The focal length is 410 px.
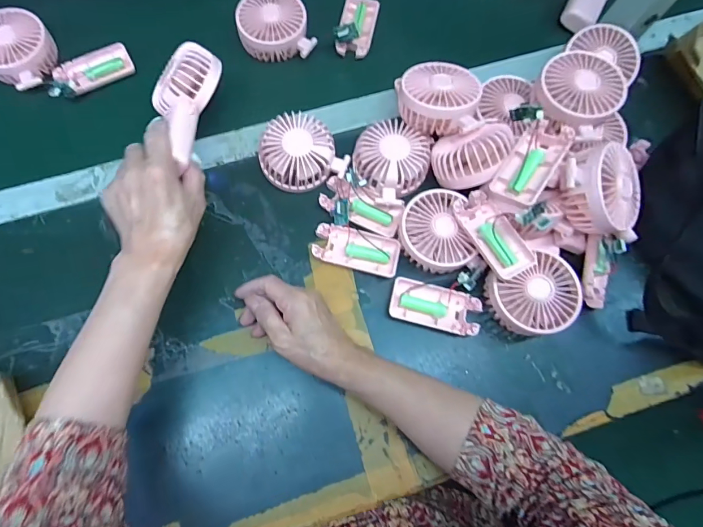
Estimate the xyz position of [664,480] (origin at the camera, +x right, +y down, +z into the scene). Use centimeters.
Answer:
(98.2, 69.0, 139.1)

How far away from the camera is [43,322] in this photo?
1.322 ft

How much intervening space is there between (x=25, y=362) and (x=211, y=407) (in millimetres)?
202

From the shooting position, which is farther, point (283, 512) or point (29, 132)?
point (29, 132)

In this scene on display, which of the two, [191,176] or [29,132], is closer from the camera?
[191,176]

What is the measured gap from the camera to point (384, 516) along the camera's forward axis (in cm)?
40.0

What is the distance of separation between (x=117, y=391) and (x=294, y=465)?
0.188 metres

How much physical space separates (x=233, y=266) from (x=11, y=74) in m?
0.371

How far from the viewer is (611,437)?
1.439 m

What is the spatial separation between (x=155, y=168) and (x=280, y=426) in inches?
10.68

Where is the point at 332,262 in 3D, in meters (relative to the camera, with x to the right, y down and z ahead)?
(-0.023, -0.001, 0.455)

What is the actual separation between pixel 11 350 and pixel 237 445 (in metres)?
0.256

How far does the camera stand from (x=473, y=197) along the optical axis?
0.445 meters

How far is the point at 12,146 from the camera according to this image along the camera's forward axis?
938mm

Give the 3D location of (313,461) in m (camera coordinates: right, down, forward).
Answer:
(-0.040, 0.194, 0.396)

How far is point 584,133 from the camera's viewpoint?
45.8 centimetres

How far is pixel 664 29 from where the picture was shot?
606 millimetres

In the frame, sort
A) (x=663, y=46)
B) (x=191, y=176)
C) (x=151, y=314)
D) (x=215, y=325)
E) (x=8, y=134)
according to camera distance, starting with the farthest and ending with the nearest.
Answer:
1. (x=8, y=134)
2. (x=663, y=46)
3. (x=215, y=325)
4. (x=191, y=176)
5. (x=151, y=314)

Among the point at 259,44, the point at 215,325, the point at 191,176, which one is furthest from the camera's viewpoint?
the point at 259,44

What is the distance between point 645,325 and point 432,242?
0.779 ft

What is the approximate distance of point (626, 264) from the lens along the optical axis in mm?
502

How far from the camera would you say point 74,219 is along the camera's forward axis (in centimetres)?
43.9
